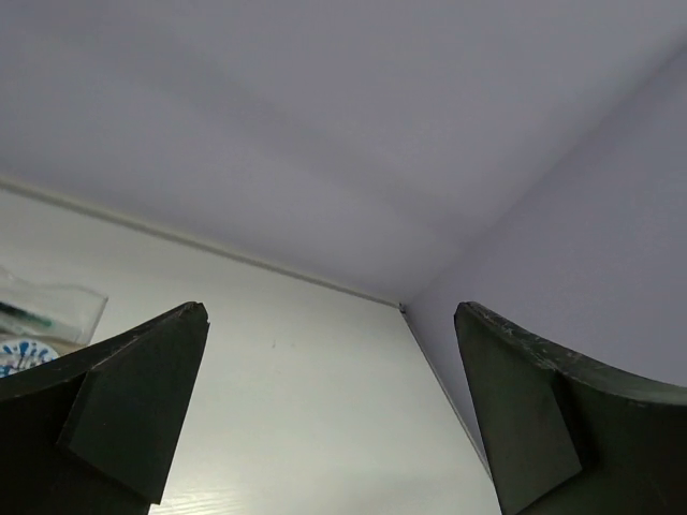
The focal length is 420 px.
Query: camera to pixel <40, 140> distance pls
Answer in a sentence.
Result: The distance from the camera to pixel <40, 140> comes out to 58 cm.
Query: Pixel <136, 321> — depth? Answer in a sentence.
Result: Pixel <136, 321> sits 54 cm from the camera.
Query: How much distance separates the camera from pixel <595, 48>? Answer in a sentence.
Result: The distance between the lens and pixel <595, 48> is 76 cm.
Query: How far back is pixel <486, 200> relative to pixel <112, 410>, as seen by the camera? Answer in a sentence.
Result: Compared with pixel <112, 410>, pixel <486, 200> is farther from the lens by 88 cm.
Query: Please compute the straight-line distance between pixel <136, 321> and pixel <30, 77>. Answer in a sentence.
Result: The Euclidean distance from pixel <136, 321> to pixel <30, 77> measures 33 cm.
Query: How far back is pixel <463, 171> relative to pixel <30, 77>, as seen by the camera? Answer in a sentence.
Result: With pixel <30, 77> set to zero depth, pixel <463, 171> sits at 36 cm.
